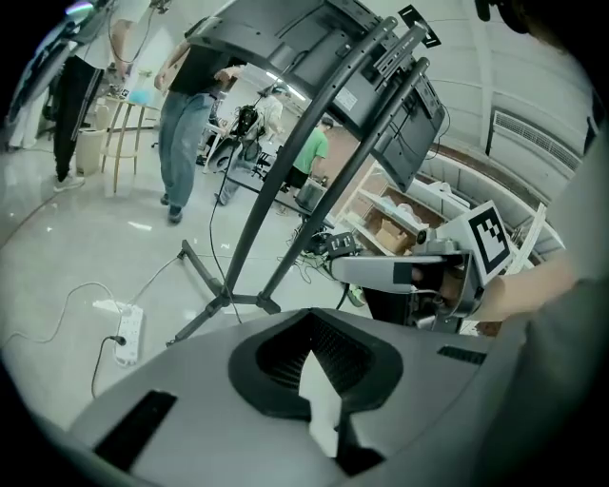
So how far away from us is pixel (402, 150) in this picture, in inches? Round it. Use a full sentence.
In this image, the depth of pixel (402, 150) is roughly 21 inches.
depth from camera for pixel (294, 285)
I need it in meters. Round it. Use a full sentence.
Pixel (294, 285) sits 1.14 meters from the camera.
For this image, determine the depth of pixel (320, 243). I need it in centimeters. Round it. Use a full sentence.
From where the picture was taken, pixel (320, 243) is about 152 centimeters away.
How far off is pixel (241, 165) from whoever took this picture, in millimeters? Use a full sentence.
From the viewpoint of this photo, pixel (241, 165) is 1502 millimeters away.
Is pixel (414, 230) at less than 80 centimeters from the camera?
no
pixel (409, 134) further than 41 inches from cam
no
